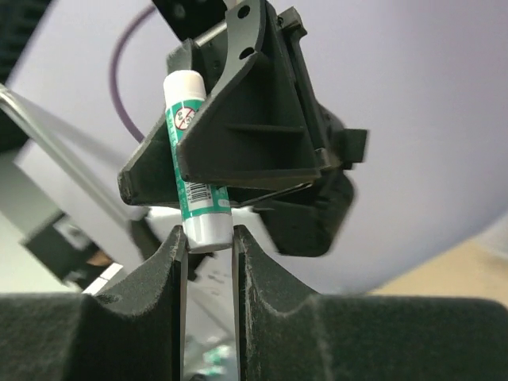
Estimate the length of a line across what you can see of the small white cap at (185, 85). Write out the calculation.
Physical size ≈ 1.8 cm
Edges: (164, 91), (203, 81)
Size in pixels = √((203 − 164)² + (91 − 81)²) = 40 px
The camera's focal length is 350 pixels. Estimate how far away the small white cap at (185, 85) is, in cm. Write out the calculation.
Depth = focal length × physical size / size in pixels = 350 × 1.8 / 40 = 15.8 cm
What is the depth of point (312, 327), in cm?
4.3
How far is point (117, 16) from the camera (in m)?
0.717
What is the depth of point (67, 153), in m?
0.886
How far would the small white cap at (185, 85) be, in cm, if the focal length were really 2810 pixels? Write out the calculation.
Depth = focal length × physical size / size in pixels = 2810 × 1.8 / 40 = 126.5 cm
